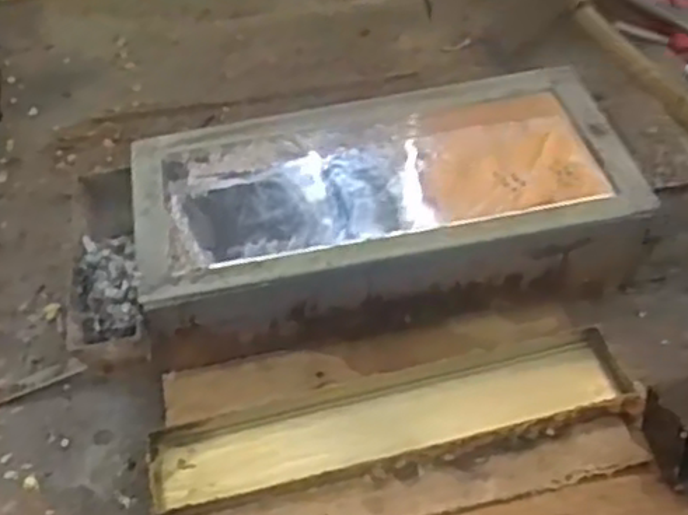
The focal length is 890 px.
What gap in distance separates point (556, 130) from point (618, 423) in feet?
0.678

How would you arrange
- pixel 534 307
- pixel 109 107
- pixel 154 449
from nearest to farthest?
pixel 154 449, pixel 534 307, pixel 109 107

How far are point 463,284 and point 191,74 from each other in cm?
41.6

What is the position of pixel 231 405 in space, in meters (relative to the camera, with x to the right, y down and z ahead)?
(-0.073, 0.096, 0.575)

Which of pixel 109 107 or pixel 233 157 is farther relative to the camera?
pixel 109 107

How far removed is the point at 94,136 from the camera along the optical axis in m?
0.795

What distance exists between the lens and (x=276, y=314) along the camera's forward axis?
1.852 feet

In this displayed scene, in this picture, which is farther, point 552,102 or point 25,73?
point 25,73

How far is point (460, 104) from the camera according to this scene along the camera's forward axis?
2.171ft

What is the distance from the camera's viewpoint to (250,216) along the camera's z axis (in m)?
0.592

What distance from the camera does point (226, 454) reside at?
0.552 m

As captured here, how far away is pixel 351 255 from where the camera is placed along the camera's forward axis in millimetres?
559

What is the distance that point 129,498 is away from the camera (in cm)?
54.1

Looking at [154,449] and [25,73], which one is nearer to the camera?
[154,449]

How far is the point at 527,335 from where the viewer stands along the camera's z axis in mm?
590

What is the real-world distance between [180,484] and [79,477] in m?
0.067

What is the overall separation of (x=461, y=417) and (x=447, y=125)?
0.215 m

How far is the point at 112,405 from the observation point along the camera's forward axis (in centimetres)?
59.4

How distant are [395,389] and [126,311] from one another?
0.179 m

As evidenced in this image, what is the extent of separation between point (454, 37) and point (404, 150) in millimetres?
302

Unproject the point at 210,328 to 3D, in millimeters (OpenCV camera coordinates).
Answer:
(-85, 45, 563)

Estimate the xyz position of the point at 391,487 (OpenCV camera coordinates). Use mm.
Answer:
(28, 138, 529)

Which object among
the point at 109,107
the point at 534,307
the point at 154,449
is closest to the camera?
the point at 154,449
